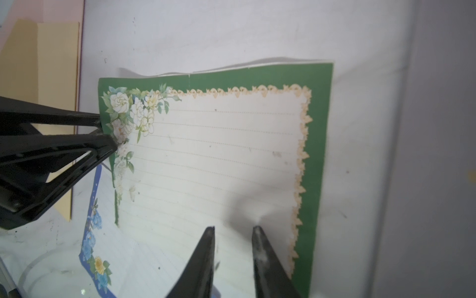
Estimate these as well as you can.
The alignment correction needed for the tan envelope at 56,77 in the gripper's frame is 21.5 centimeters left and 6.4 centimeters up.
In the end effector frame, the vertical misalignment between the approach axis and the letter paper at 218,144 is 4.1 centimeters up.
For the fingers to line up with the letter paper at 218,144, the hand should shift 1.0 centimeters left.
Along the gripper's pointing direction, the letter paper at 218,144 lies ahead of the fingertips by 3.1 centimeters.
